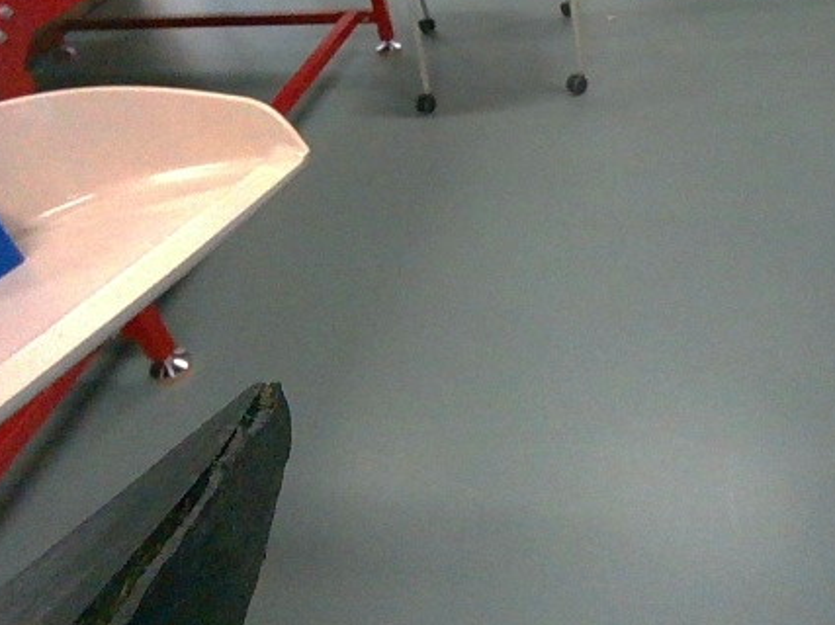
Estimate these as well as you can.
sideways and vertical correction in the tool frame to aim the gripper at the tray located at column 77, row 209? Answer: 229 mm left, then 116 mm down
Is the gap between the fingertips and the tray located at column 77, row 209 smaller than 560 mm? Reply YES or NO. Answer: YES
